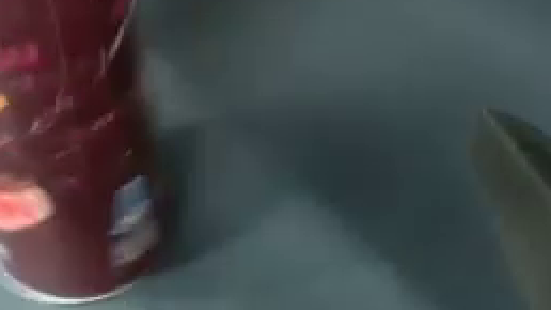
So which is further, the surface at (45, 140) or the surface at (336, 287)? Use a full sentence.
Between the surface at (45, 140) and the surface at (336, 287), the more distant from the lens is the surface at (336, 287).
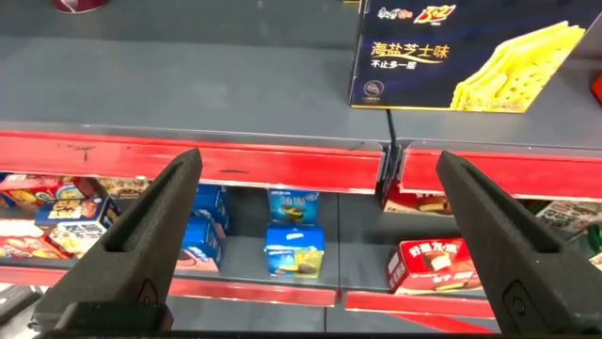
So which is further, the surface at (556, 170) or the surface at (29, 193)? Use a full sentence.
Between the surface at (556, 170) and the surface at (29, 193), the more distant from the lens is the surface at (29, 193).
